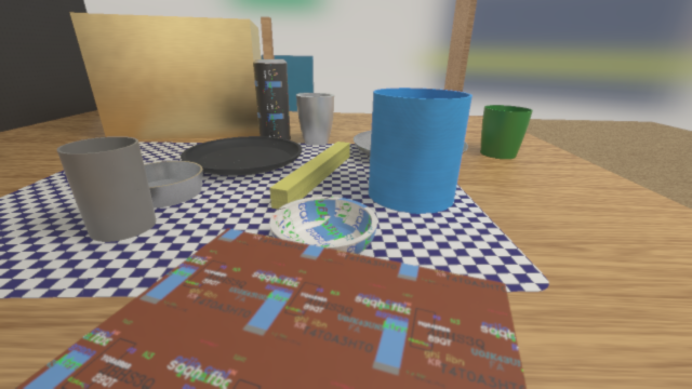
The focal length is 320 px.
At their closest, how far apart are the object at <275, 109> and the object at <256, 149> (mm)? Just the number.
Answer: 7
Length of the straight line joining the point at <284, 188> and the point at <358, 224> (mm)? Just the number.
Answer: 88
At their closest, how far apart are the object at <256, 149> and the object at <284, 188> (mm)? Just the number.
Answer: 32
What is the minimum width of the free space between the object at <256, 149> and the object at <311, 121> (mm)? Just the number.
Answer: 39
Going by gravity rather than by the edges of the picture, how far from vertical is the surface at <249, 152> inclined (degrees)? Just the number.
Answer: 90
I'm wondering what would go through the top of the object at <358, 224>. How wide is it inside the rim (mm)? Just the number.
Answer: 76
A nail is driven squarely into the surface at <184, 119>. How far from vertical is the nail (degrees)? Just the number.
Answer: 90
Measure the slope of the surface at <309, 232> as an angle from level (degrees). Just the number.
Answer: 2
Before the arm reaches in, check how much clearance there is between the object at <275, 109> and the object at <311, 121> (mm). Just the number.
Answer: 14
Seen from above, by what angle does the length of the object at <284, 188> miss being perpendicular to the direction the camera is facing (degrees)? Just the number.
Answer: 71
